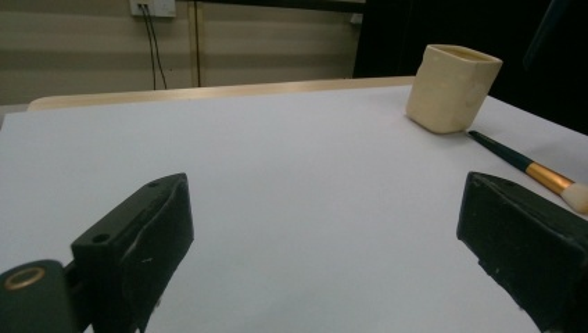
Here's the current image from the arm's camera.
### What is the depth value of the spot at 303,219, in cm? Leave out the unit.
26.3

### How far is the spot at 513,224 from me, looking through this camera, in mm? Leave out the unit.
74

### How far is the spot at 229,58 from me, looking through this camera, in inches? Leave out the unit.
61.3

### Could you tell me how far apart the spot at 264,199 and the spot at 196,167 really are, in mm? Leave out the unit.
82

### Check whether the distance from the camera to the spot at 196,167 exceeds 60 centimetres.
no

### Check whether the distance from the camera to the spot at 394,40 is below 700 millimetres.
no

